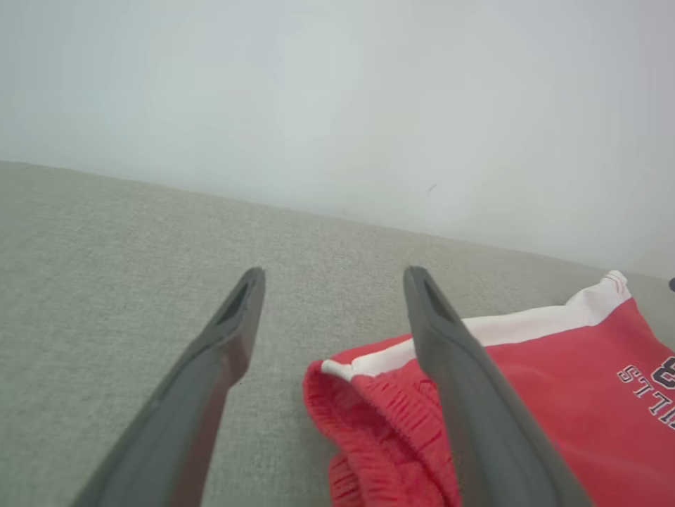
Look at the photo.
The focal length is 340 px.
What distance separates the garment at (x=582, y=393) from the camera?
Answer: 0.224 metres
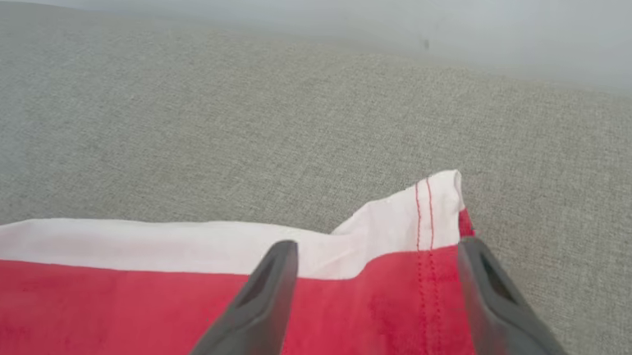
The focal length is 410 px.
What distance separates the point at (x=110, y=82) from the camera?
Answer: 0.331 metres
